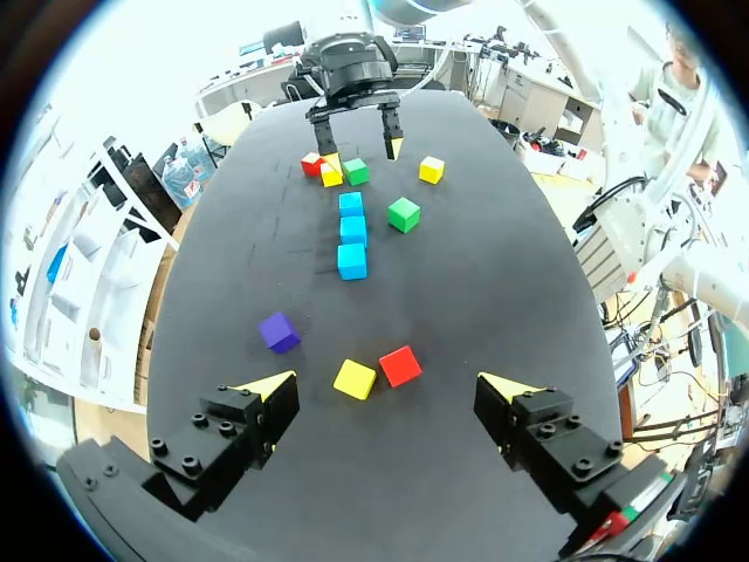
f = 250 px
Q1. Taking the purple cube seen at (279, 334) as the fixed target, in which direction, right or left, must the small red cube seen at (402, 368) travel within the frame?
A1. left

Q2. Up or down in the image: which way must the green cube seen at (404, 213) move to reach the purple cube seen at (279, 334)?
A2. down

Q3. Down or up: in the picture, where is the yellow cube seen at (355, 379) compared with the blue cube seen at (352, 254)?
A3. down

Q4. In this wrist-camera shot, is the purple cube seen at (279, 334) to the right or the left of the green cube seen at (404, 213)?
A4. left

Q5. In the image, to move the small red cube seen at (402, 368) to the blue cube seen at (352, 254), is the direction down or up?
A5. up

Q6. So the gripper opens to 7 cm. Is the small red cube seen at (402, 368) narrow enough for it? True or false?
A6. true

